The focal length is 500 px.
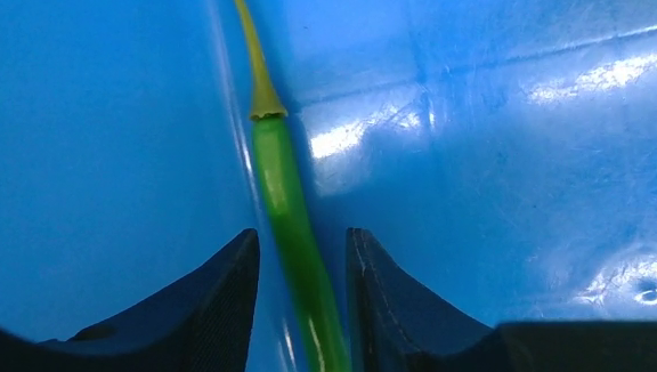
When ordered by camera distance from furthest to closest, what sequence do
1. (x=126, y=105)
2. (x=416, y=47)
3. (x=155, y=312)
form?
(x=416, y=47) → (x=126, y=105) → (x=155, y=312)

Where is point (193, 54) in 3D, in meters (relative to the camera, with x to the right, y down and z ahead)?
(-0.044, -0.043, 0.158)

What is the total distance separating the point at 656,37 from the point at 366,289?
111 mm

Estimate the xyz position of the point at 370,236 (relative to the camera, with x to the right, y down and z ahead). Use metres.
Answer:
(0.011, 0.014, 0.134)

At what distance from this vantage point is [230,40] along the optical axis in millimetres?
164

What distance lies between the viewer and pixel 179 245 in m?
0.139

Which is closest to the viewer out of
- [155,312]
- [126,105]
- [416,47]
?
[155,312]

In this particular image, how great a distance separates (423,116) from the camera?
0.505 feet

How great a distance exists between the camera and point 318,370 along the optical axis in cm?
16.3

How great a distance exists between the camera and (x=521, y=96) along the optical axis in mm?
146

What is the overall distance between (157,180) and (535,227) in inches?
4.42

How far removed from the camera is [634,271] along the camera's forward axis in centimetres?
14.7

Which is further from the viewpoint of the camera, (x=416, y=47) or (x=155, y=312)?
(x=416, y=47)

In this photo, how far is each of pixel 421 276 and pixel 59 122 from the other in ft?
0.373

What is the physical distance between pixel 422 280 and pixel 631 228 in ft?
0.209

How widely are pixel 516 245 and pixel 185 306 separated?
107mm

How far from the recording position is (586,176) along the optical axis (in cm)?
14.6

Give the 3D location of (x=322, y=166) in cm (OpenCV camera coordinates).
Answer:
(-0.2, -0.7, 16.4)

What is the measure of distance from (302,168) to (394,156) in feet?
0.101

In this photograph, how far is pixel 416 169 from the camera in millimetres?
157

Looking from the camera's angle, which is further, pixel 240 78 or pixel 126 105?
pixel 240 78

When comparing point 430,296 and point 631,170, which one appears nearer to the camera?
point 430,296

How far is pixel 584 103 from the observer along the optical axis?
0.468 ft
